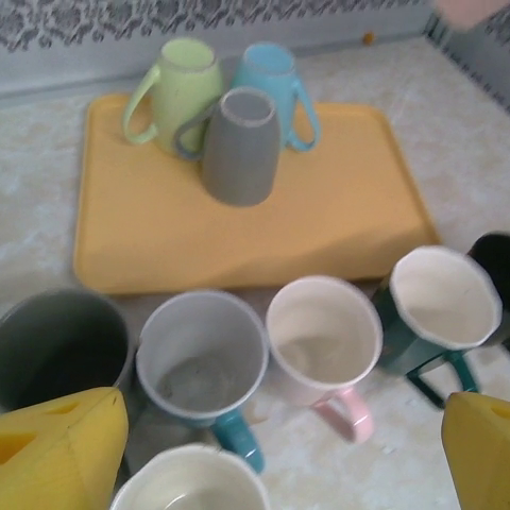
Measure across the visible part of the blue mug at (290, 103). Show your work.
Actual span ≈ 12.2 cm
Endpoints: (245, 51), (319, 137)
Span in pixels = √((319 − 245)² + (137 − 51)²) = 113 px
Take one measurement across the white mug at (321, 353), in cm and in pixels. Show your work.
Actual span ≈ 10.9 cm
Endpoints: (315, 412), (329, 277)
Span in pixels = √((329 − 315)² + (412 − 277)²) = 136 px
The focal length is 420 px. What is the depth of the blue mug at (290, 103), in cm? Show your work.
Distance from the camera = focal length × actual span ÷ span in pixels = 420 × 12.2 ÷ 113 = 45.3 cm
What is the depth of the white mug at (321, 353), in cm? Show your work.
Distance from the camera = focal length × actual span ÷ span in pixels = 420 × 10.9 ÷ 136 = 33.7 cm
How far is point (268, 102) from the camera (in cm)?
39.9
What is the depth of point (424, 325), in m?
0.367
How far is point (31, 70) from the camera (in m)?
0.498
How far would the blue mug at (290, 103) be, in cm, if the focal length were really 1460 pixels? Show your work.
Distance from the camera = focal length × actual span ÷ span in pixels = 1460 × 12.2 ÷ 113 = 157.6 cm
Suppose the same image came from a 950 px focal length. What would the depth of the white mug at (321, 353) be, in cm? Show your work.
Distance from the camera = focal length × actual span ÷ span in pixels = 950 × 10.9 ÷ 136 = 76.1 cm
